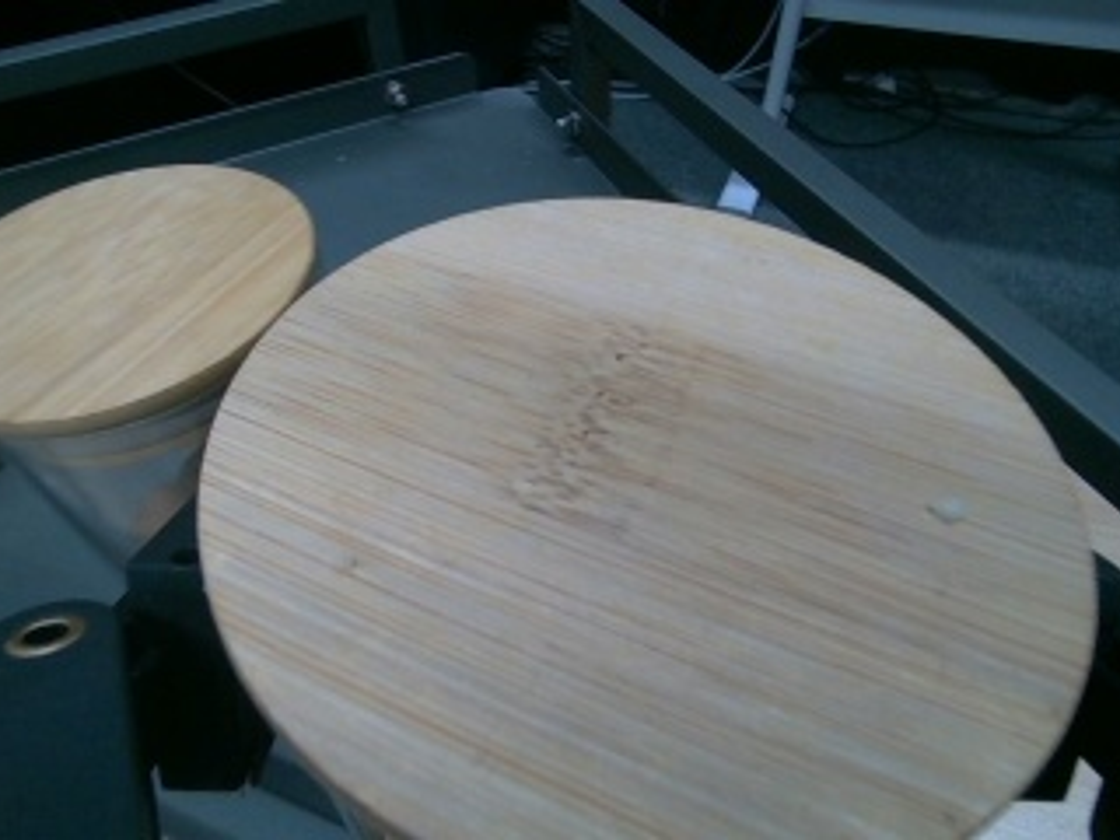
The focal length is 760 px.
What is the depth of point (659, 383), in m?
0.081
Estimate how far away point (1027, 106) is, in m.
1.658
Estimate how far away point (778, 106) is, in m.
1.552
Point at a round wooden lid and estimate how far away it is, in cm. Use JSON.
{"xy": [649, 568], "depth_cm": 6.8}
